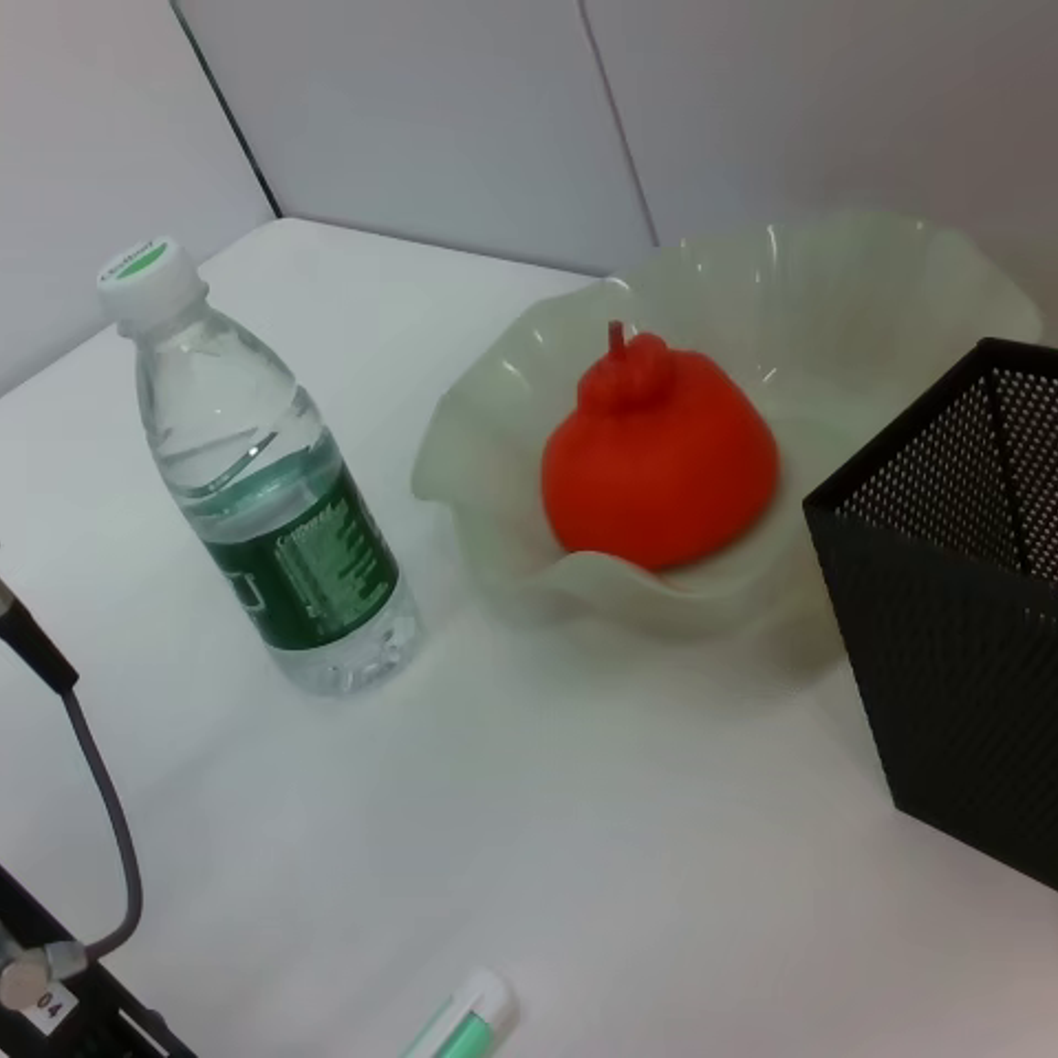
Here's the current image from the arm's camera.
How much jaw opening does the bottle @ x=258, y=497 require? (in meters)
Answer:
about 0.059 meters
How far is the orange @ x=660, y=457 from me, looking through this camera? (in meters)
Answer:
about 0.457 meters
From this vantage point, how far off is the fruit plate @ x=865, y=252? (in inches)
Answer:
about 19.7 inches
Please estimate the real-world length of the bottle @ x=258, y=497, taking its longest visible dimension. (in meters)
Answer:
about 0.178 meters
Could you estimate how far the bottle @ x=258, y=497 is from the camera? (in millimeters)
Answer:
about 447 millimeters
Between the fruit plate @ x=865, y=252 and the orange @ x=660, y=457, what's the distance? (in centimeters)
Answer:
about 12.3 centimeters
